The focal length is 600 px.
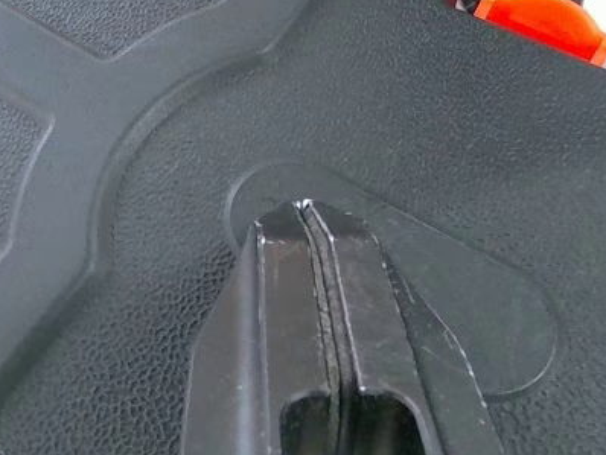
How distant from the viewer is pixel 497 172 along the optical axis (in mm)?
117

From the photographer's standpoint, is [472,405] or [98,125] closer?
[472,405]

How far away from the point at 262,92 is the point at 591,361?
7.7 cm

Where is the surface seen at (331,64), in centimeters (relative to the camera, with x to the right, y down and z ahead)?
(0.6, -3.5, 12.7)

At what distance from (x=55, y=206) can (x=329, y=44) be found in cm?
6.6

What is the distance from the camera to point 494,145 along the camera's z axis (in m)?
0.120

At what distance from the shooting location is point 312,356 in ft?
0.209

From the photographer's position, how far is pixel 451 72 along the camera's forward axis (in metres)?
0.127

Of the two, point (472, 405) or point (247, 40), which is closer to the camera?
point (472, 405)

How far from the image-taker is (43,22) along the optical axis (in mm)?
130

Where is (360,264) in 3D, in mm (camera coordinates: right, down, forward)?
(7, 5, 79)

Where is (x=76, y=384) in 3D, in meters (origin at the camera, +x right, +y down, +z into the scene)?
(-0.037, 0.025, 0.096)

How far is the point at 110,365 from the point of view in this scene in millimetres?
97

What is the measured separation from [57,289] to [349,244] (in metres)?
0.051

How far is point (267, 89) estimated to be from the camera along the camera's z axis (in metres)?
0.124

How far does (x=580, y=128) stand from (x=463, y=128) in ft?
0.074

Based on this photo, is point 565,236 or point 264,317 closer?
point 264,317

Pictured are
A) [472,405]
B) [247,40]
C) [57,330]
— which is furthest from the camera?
[247,40]

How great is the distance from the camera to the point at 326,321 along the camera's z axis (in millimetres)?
70

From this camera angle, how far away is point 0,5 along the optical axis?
13.2cm

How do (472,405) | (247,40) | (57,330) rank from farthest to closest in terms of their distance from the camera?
(247,40) → (57,330) → (472,405)

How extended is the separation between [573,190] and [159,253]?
0.252ft

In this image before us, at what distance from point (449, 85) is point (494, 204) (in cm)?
2.8
